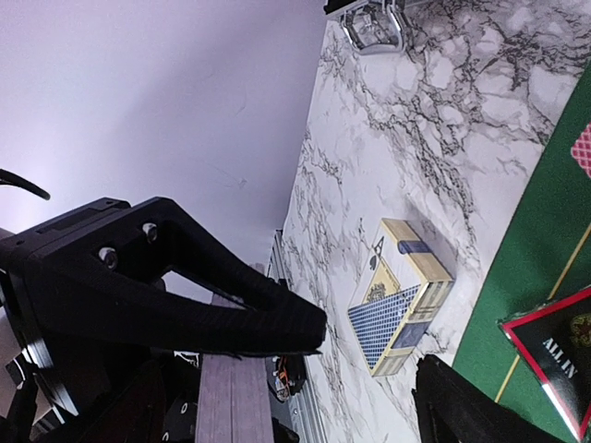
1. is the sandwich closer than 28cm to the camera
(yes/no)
not in view
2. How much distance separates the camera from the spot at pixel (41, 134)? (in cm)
43.6cm
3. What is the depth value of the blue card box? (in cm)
17.4cm
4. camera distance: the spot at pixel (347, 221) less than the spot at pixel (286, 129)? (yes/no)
yes
